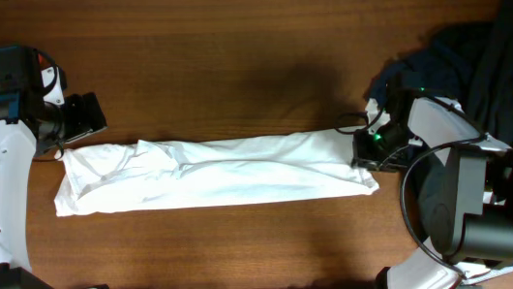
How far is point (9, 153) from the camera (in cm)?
48.4
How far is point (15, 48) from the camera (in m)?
0.591
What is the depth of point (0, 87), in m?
0.584
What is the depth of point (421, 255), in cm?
59.4
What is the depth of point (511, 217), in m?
0.481
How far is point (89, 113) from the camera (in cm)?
71.9
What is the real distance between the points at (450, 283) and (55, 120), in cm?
58.7
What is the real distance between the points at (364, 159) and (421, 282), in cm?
26.9
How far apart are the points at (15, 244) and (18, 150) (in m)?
0.111
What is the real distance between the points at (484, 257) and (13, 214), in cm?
51.0
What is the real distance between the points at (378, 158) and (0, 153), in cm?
63.5
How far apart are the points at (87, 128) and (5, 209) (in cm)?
26.0
